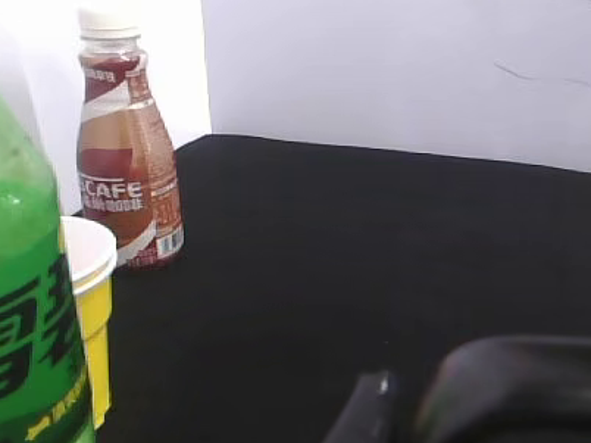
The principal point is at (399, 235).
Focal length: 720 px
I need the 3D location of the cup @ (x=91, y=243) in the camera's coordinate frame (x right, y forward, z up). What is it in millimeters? (-135, 319, -4)
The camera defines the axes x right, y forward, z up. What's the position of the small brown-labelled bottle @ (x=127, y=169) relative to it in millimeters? (-164, 437, 39)
